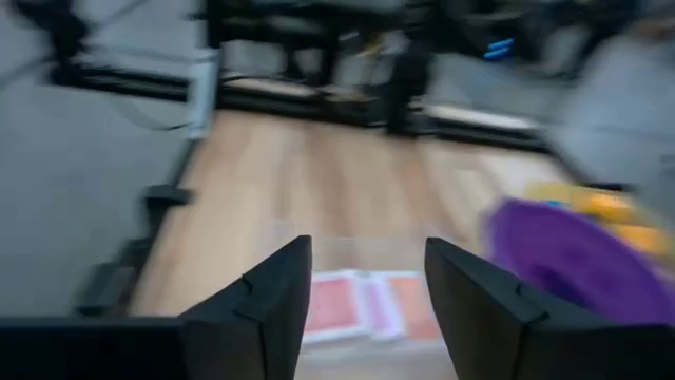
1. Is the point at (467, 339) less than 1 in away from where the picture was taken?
Nope.
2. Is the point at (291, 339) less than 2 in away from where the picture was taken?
Nope.
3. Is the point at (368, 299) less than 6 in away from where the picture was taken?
Nope.
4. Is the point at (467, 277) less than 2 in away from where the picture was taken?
Nope.
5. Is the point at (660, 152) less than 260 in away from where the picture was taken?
Yep.
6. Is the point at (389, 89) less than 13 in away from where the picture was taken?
Nope.
